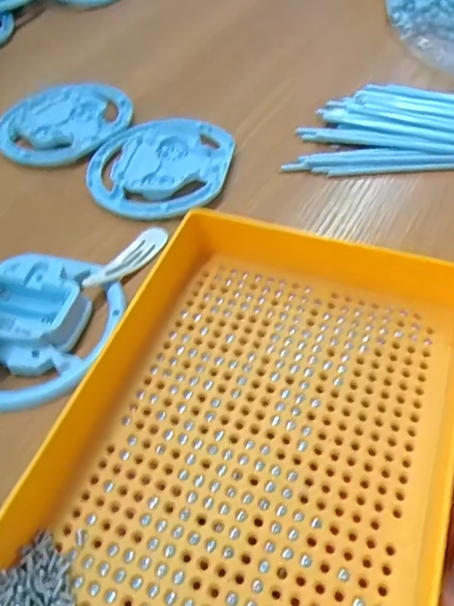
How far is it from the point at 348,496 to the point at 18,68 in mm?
512

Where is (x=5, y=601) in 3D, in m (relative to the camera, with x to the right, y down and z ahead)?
(-0.077, 0.104, 0.189)

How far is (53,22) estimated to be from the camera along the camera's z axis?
0.556 meters

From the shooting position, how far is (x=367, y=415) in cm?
23.2

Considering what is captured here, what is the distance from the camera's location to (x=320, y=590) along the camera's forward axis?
191 mm

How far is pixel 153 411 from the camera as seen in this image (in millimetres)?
242

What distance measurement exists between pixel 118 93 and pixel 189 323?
251mm

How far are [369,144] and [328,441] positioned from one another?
235mm

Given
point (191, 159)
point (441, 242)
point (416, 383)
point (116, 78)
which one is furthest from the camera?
point (116, 78)

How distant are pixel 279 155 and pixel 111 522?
0.274m

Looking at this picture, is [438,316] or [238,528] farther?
[438,316]

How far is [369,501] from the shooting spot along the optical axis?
20.9cm

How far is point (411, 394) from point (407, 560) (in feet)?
0.230

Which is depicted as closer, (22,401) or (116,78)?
(22,401)

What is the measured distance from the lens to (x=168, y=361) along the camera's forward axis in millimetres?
258

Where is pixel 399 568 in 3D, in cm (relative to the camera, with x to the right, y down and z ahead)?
(6.2, 9.6, 19.3)

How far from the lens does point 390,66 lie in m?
0.450

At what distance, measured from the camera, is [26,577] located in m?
0.197

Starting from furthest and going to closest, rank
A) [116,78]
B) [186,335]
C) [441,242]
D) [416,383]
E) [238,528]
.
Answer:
[116,78] > [441,242] > [186,335] > [416,383] > [238,528]

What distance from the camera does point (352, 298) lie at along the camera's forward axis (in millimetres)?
272

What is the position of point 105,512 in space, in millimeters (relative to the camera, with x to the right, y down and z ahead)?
(-49, 84, 217)

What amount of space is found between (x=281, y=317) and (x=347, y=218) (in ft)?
0.351

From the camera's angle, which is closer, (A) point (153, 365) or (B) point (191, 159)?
(A) point (153, 365)
